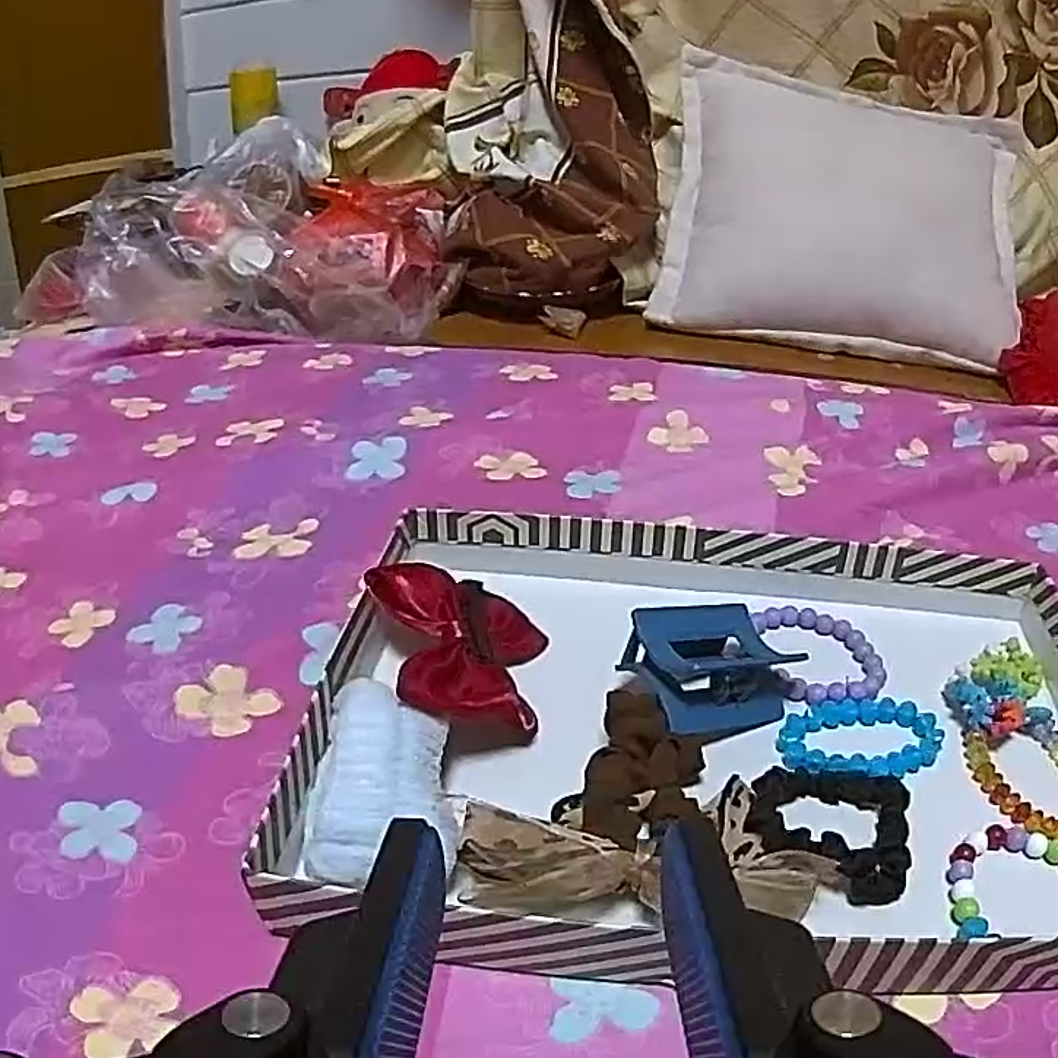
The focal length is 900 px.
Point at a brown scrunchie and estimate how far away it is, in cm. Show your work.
Location: (632, 784)
Edges: (595, 753), (690, 799)
Span in the image = sqrt((690 - 595)^2 + (799 - 753)^2) = 106 px
Actual span: about 3.8 cm
Depth = focal length * actual span / span in the image = 900 * 3.8 / 106 = 32.3 cm
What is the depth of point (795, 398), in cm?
63.5
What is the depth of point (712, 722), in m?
0.35
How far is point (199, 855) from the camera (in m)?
0.31
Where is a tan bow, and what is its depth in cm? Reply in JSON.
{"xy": [526, 862], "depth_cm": 27.7}
